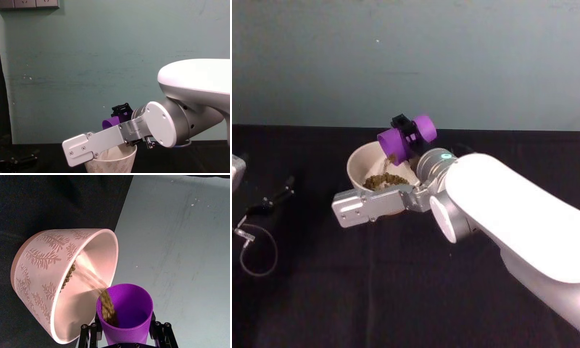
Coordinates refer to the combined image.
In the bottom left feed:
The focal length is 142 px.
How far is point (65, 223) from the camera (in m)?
0.198
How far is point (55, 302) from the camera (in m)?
0.106
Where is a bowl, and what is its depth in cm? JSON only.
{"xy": [40, 265], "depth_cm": 12.0}
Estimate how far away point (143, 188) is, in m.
0.658
